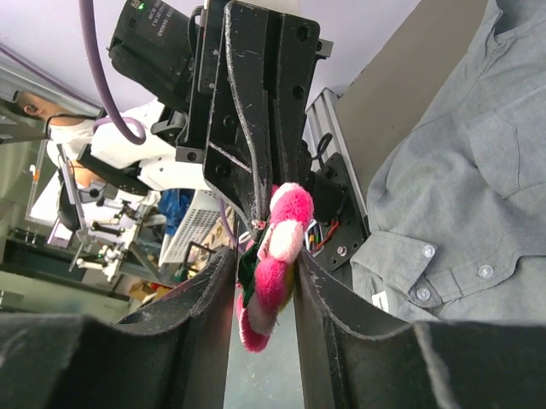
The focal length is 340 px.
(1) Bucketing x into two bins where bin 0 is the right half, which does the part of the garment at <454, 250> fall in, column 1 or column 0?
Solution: column 0
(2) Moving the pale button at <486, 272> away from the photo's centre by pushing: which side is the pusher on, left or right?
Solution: left
